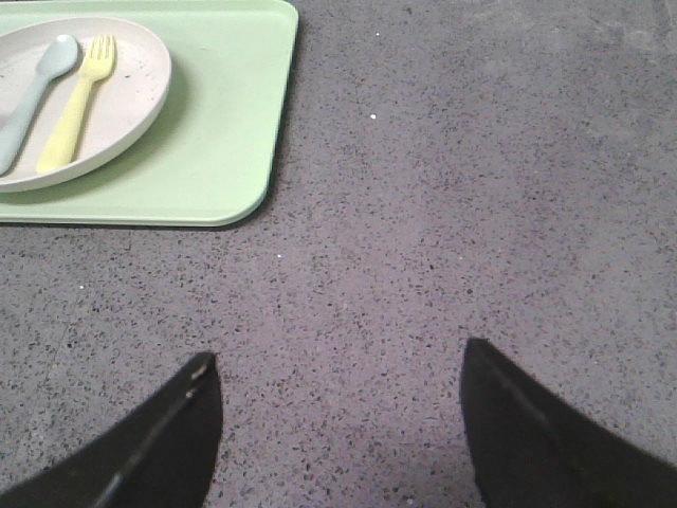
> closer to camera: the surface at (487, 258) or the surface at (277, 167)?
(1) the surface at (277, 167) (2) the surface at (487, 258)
2
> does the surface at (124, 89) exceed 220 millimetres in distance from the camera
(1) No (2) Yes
2
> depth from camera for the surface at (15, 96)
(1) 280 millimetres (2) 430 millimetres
2
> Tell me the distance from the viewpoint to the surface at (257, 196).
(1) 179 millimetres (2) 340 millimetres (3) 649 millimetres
2
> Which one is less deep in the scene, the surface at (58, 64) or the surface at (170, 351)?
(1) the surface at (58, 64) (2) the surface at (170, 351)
2
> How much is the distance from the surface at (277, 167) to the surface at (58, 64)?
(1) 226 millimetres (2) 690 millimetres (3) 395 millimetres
1
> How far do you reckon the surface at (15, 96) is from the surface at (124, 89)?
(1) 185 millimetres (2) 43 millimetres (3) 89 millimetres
3
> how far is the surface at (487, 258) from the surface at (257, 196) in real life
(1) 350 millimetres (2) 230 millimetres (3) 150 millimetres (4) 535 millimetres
3
